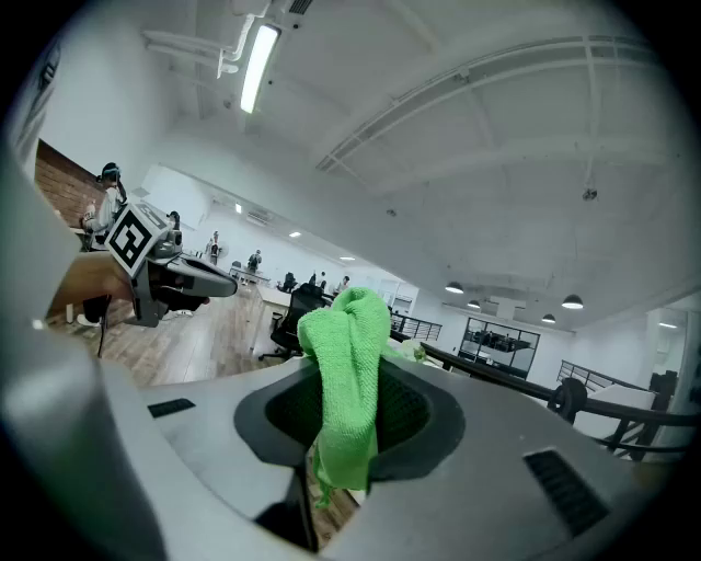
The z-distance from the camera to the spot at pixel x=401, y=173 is 2.72 meters.
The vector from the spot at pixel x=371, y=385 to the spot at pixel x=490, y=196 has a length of 3.58 meters.
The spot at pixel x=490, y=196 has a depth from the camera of 2.26 meters.
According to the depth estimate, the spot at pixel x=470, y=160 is 1.90 meters from the camera.
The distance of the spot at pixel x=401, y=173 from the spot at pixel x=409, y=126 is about 0.93 meters.
